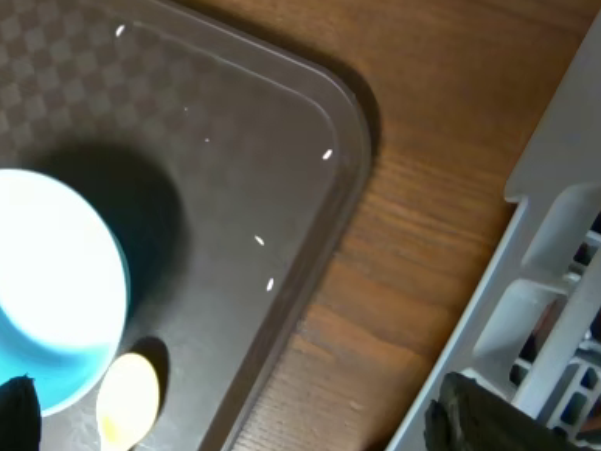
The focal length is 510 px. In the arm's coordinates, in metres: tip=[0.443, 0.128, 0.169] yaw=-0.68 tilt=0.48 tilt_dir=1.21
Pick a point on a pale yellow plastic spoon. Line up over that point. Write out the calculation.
Pale yellow plastic spoon: at (128, 405)
Spot straight below the gripper: (283, 310)
Offset right in the picture ≈ -0.083 m
Offset up in the picture ≈ -0.053 m
Picture right, in the arm's axes = (cos(yaw), sin(yaw)) = (cos(-0.68), sin(-0.68)) = (0.778, -0.629)
Picture up, in the arm's axes = (-sin(yaw), cos(yaw)) = (0.629, 0.778)
Move = offset right * picture right + offset up * picture up = -0.083 * (0.778, -0.629) + (-0.053) * (0.629, 0.778) = (-0.098, 0.011) m
Target = tip + move = (0.443, 0.128) + (-0.098, 0.011) = (0.345, 0.139) m
Length of the move = sqrt((-0.098)^2 + 0.011^2) = 0.099 m
Lined up already (within 0.02 m)? 0.099 >= 0.02, so no
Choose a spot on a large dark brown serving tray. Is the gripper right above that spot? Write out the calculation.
Large dark brown serving tray: at (27, 66)
Spot straight below the gripper: (283, 310)
Offset right in the picture ≈ -0.148 m
Offset up in the picture ≈ 0.137 m
Picture right, in the arm's axes = (cos(yaw), sin(yaw)) = (cos(-0.68), sin(-0.68)) = (0.778, -0.629)
Picture up, in the arm's axes = (-sin(yaw), cos(yaw)) = (0.629, 0.778)
Move = offset right * picture right + offset up * picture up = -0.148 * (0.778, -0.629) + 0.137 * (0.629, 0.778) = (-0.029, 0.200) m
Target = tip + move = (0.443, 0.128) + (-0.029, 0.200) = (0.414, 0.328) m
Length of the move = sqrt((-0.029)^2 + 0.200^2) = 0.202 m
Lined up (within 0.02 m)? 0.202 >= 0.02, so no
